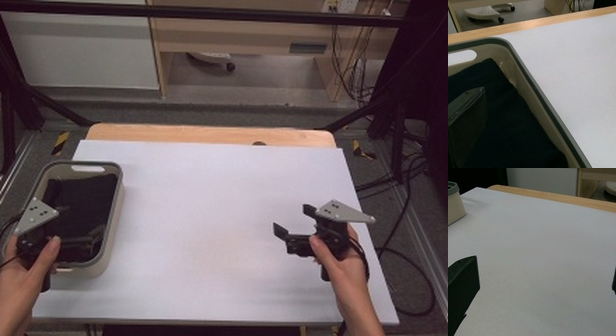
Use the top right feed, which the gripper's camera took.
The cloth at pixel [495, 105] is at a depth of 8 inches.
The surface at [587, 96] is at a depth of 11 inches.
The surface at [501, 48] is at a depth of 10 inches.
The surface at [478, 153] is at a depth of 7 inches.
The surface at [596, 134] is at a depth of 9 inches.
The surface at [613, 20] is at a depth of 20 inches.
